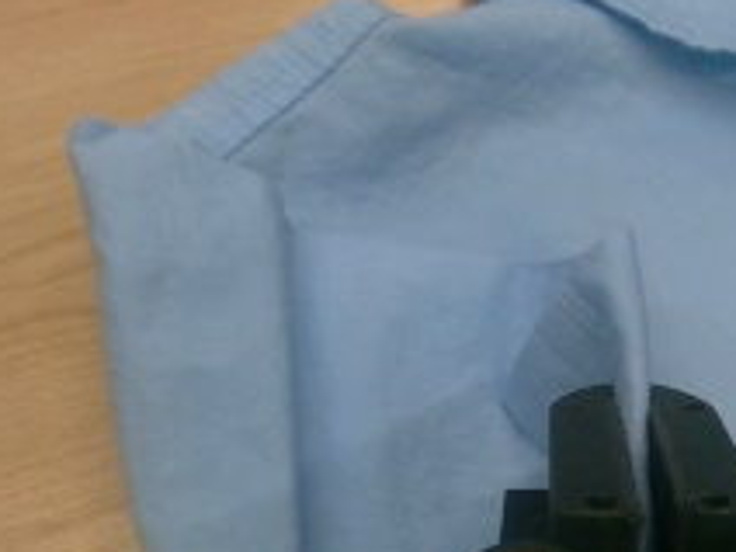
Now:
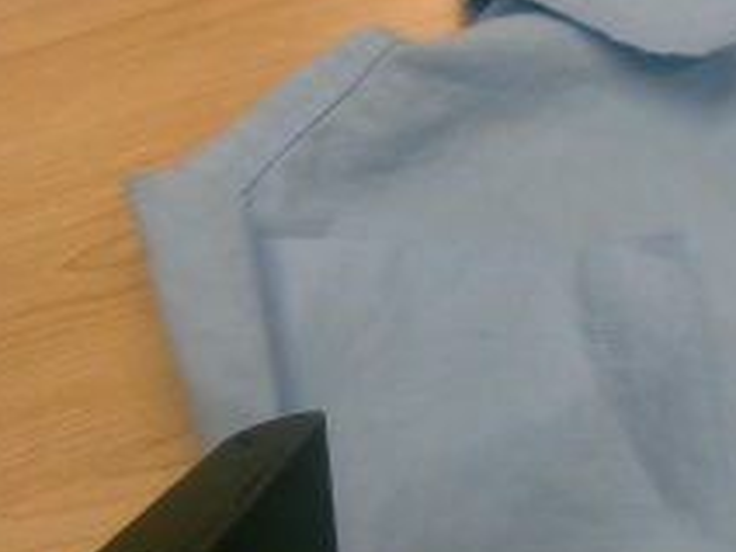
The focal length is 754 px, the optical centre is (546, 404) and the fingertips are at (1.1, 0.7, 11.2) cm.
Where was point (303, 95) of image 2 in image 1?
[267, 78]
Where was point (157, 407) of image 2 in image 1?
[59, 480]
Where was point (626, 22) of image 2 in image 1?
[666, 10]
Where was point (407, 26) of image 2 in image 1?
[398, 1]
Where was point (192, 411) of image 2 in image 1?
[129, 478]
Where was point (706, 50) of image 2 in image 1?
out of view
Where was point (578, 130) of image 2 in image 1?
[604, 136]
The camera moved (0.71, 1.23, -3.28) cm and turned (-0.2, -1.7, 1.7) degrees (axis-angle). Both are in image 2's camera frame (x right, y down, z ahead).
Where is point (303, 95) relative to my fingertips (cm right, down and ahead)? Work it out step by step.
Same point in image 1: (267, 78)
Lens distortion: small
With the camera's turn undone = (267, 78) rotated by (0.2, 1.7, -1.7) degrees = (282, 86)
Shift in x = 282 - 303 = -21 px
Pixels from centre = 282 - 546 = -264 px
Depth = (focal length * move right - pixels from centre * move ahead) / shift = (754 * 0.71 - (-264) * (-3.28)) / (-21) = (535.34 - 865.92) / (-21) = -330.58 / (-21) = 15.7 cm
Right of the camera = (x - centre x) * depth / focal length = (303 - 546) * 15.7 / 754 = -5.1 cm
Down from the camera = (y - centre y) * depth / focal length = (95 - 404) * 15.7 / 754 = -6.4 cm
Offset = (right, down, depth) - fingertips = (-5.1, -6.4, 15.7) - (1.1, 0.7, 11.2) = (-6.2, -7.1, 4.5) cm
Would the fingertips close on that exact spot? no
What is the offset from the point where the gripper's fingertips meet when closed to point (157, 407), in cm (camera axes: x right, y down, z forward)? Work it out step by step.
Same point in image 1: (59, 480)
Lens distortion: small
With the camera's turn undone = (59, 480) rotated by (0.2, 1.7, -1.7) degrees = (93, 490)
Shift in y = 490 - 407 = 83 px
Pixels from centre = 490 - 404 = 86 px
Depth = (focal length * move down - pixels from centre * move ahead) / shift = (754 * 1.23 - 86 * (-3.28)) / 83 = (927.42 - (-282.08)) / 83 = 1209.5 / 83 = 14.6 cm
Right of the camera = (x - centre x) * depth / focal length = (157 - 546) * 14.6 / 754 = -7.5 cm
Down from the camera = (y - centre y) * depth / focal length = (407 - 404) * 14.6 / 754 = 0.1 cm
Offset = (right, down, depth) - fingertips = (-7.5, 0.1, 14.6) - (1.1, 0.7, 11.2) = (-8.6, -0.6, 3.4) cm
Would the fingertips close on that exact spot? no
